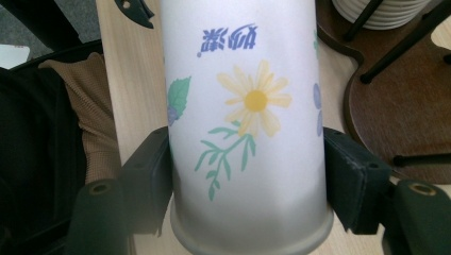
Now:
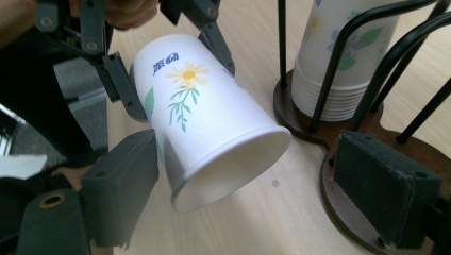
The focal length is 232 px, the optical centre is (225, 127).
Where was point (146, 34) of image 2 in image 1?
out of view
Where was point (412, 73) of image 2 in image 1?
out of view
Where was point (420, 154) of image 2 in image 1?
out of view
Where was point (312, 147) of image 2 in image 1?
[341, 59]
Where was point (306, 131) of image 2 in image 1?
[340, 38]
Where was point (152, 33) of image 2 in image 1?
out of view
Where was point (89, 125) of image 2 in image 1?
[72, 16]
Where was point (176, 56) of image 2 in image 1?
moved
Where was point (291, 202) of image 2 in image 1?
hidden
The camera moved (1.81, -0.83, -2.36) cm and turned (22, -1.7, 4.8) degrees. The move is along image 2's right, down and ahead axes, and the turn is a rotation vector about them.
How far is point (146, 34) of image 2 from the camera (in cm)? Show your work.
In image 1: out of view, so can't triangulate
Depth by eye ~ 38.2 cm
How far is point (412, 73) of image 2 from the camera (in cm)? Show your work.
In image 1: out of view, so can't triangulate
Depth by eye ~ 25.8 cm
